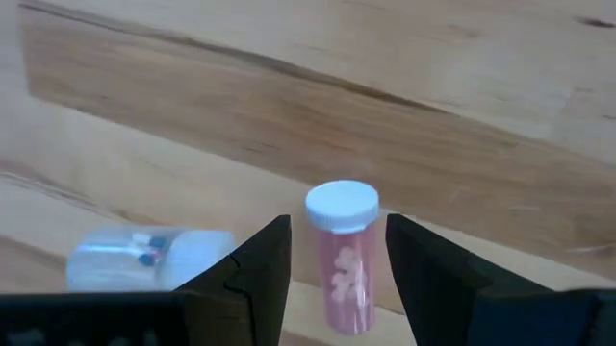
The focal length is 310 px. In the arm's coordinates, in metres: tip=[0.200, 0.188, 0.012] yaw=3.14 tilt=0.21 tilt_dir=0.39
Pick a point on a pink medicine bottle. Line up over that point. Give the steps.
Pink medicine bottle: at (343, 200)
Where the gripper would land: (348, 207)
Error right in the picture ≈ -0.003 m
Error up in the picture ≈ 0.000 m
Picture right, in the arm's axes = (cos(yaw), sin(yaw)) = (cos(3.14), sin(3.14)) = (-1.000, 0.002)
Picture up, in the arm's axes = (-sin(yaw), cos(yaw)) = (-0.002, -1.000)
Move = error right × picture right + error up × picture up = -0.003 × (-1.000, 0.002) + 0.000 × (-0.002, -1.000) = (0.003, 0.000) m
Goal = tip + move = (0.200, 0.188) + (0.003, 0.000) = (0.203, 0.188) m
Length of the move = √(0.003² + 0.000²) = 0.003 m
Lined up already (within 0.02 m)? 0.003 < 0.02, so yes
